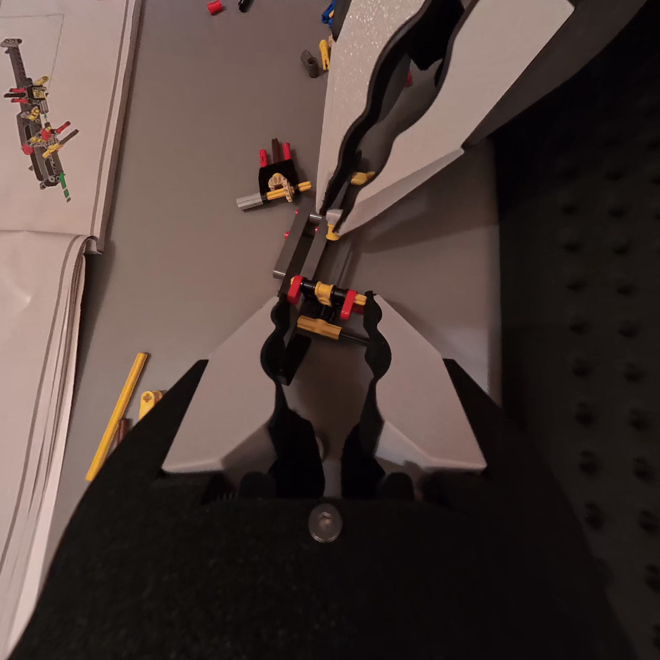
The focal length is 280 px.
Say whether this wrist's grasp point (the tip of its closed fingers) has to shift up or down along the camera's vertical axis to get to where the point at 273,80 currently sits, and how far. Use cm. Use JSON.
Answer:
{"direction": "up", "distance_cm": 16.2}

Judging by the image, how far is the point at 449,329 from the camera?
160mm

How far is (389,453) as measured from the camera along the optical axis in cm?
7.0

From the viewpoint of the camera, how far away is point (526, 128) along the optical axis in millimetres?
162

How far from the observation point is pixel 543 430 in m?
0.132

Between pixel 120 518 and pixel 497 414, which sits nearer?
pixel 120 518

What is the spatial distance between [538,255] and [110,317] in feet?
0.811

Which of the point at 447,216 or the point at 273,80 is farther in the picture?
the point at 273,80

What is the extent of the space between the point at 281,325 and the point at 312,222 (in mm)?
84

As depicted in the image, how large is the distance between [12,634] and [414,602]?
0.228m

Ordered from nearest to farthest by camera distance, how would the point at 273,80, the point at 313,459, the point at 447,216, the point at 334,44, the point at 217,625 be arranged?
the point at 217,625 → the point at 334,44 → the point at 313,459 → the point at 447,216 → the point at 273,80

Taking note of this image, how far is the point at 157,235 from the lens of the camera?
17.7 centimetres

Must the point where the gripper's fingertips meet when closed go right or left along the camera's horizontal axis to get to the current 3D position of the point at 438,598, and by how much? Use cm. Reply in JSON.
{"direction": "right", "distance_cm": 1.6}

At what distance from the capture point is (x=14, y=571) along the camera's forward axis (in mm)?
144

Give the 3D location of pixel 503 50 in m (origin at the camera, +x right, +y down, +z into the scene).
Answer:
(0.056, -0.090, 0.089)

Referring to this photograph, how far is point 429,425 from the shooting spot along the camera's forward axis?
7.2cm

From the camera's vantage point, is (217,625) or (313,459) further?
(313,459)

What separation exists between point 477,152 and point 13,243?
29.0 centimetres

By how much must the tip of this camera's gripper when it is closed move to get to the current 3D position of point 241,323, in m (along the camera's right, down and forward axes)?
(-0.053, 0.010, 0.013)

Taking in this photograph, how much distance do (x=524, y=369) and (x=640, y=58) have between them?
199 mm

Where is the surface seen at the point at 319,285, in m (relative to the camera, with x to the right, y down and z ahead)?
(-0.005, -0.022, 0.137)

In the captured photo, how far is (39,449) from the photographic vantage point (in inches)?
6.03

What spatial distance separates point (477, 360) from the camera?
156mm

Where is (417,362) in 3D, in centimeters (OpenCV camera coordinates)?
(2.9, 1.1, 9.3)

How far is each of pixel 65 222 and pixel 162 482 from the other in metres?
0.203

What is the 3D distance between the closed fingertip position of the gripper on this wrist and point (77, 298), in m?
0.149

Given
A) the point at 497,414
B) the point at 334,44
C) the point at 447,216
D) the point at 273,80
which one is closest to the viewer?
the point at 497,414
